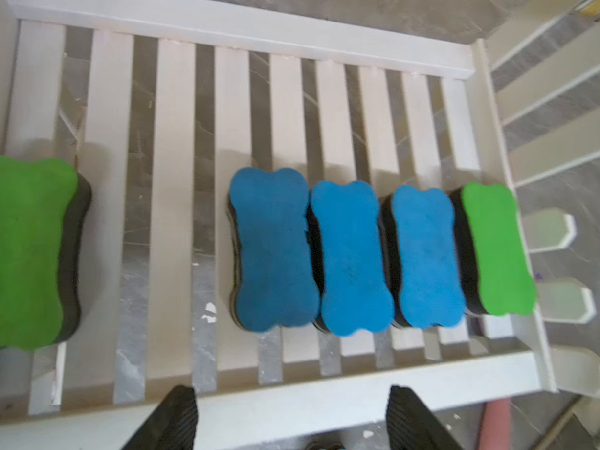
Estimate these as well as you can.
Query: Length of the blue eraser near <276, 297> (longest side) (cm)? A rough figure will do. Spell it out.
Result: Seven centimetres
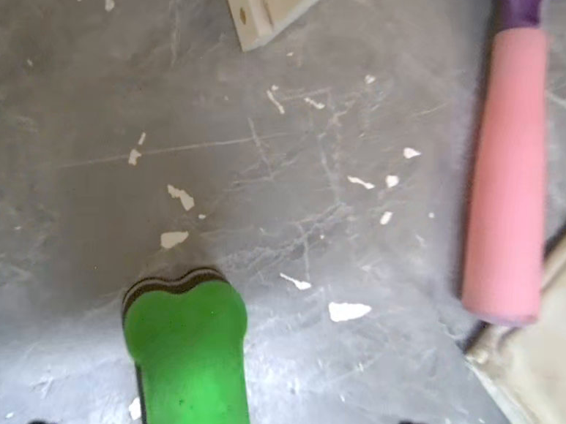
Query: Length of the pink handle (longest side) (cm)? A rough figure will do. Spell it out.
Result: Ten centimetres
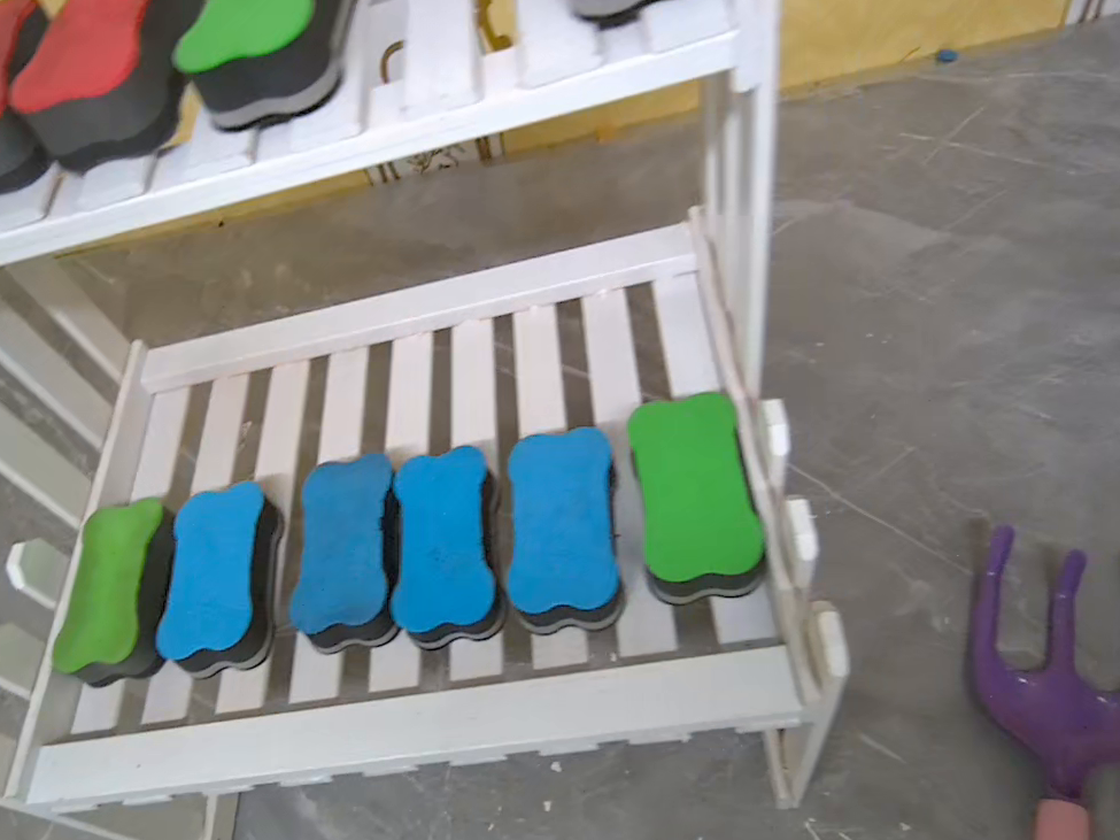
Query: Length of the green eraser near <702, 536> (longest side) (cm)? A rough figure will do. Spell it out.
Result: Seven centimetres
